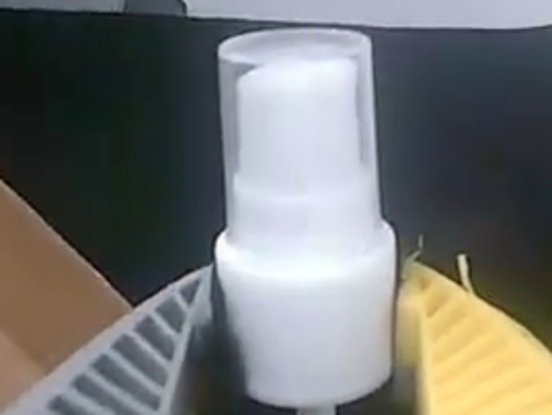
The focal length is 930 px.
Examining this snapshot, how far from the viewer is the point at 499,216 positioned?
1.622ft

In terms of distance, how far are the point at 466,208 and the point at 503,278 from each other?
0.173 ft

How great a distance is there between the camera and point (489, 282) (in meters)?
0.445

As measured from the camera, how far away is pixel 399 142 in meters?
0.521

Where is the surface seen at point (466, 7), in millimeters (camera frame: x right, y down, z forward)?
(215, -226, 1028)

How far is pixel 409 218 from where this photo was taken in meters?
0.466

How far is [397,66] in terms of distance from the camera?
1.961 ft

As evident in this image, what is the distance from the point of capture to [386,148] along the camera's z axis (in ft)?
1.683

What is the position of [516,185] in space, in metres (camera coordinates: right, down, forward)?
(0.137, -0.012, 0.527)

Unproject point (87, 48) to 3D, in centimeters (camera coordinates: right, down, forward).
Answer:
(-9.9, -8.4, 49.6)

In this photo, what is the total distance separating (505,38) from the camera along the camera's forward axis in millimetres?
702

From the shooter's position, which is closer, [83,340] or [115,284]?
[83,340]

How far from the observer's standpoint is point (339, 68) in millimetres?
116

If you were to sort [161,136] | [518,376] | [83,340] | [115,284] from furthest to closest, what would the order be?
[161,136]
[115,284]
[83,340]
[518,376]

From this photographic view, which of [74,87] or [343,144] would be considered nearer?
[343,144]

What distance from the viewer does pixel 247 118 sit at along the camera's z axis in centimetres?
11.9

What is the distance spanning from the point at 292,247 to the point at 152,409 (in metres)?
0.028

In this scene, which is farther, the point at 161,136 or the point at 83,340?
the point at 161,136

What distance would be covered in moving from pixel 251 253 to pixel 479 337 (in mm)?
31

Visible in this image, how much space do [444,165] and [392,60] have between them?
0.112m

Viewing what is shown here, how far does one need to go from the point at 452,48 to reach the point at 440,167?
169 mm

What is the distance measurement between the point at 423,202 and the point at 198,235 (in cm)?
13.4

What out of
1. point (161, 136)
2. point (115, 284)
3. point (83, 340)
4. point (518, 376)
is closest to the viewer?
point (518, 376)
